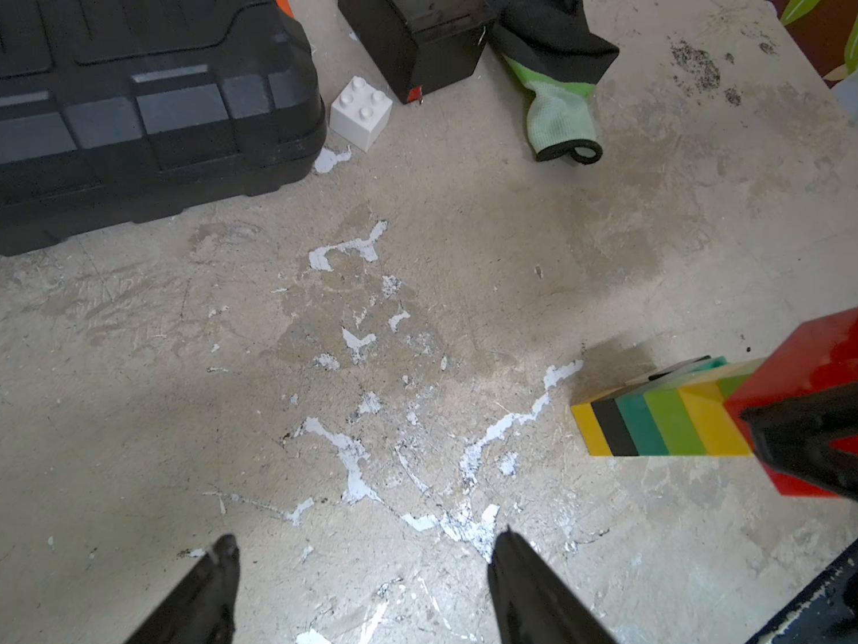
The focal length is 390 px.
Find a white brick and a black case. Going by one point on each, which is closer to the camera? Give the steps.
White brick: at (361, 120), depth ≈ 26.2 cm
Black case: at (36, 120), depth ≈ 16.0 cm
Depths: 16.0 < 26.2
Closer: black case
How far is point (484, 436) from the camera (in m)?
0.241
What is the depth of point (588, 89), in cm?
30.1
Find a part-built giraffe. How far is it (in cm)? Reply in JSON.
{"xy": [662, 426], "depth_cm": 19.4}
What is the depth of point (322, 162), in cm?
27.0
